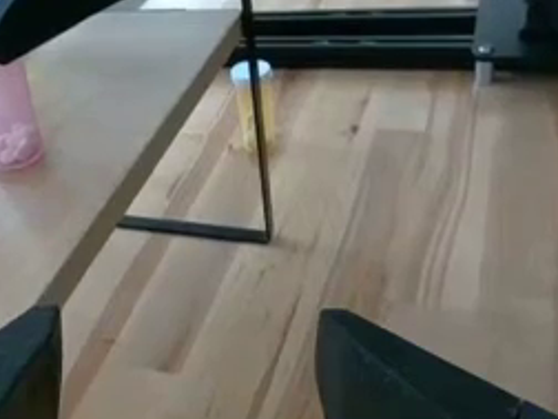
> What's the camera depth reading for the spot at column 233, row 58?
~25.0 inches
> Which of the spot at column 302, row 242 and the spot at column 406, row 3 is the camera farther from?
the spot at column 406, row 3
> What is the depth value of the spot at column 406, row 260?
~16.6 inches
